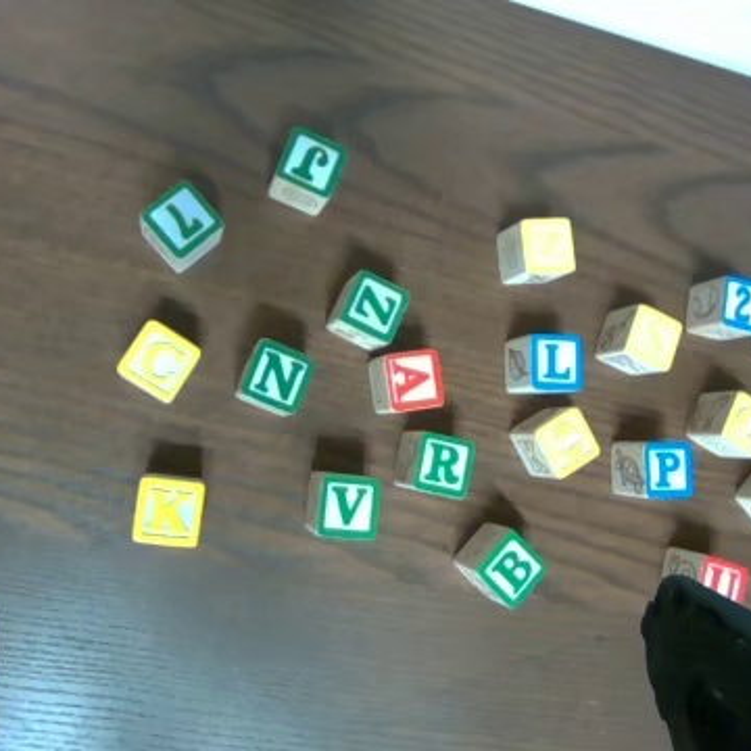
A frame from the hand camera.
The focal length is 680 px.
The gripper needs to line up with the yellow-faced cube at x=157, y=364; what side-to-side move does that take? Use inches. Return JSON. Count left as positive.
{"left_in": 2.9}
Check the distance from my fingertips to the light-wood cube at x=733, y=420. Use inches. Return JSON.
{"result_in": 14.8}
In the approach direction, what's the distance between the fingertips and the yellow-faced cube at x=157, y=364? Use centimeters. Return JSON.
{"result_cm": 22.0}
